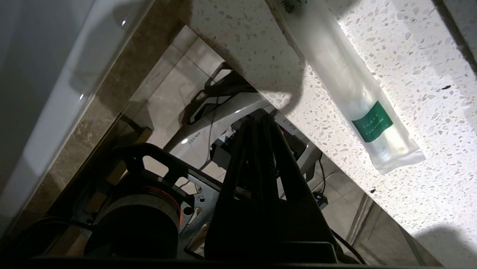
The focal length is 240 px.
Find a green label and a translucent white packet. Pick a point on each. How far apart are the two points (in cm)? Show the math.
Green label: pixel (375, 122), depth ≈ 20.2 cm
Translucent white packet: pixel (303, 16), depth ≈ 16.3 cm
Gap in the image plane ≈ 9.9 cm
Depth gap = 20.2 - 16.3 = 3.9 cm
Total distance = √(gap in the image plane² + depth gap²) = √(9.9² + 3.9²) = 10.6 cm
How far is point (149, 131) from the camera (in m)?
1.249
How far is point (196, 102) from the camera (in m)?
1.184
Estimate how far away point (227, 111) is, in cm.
93.3
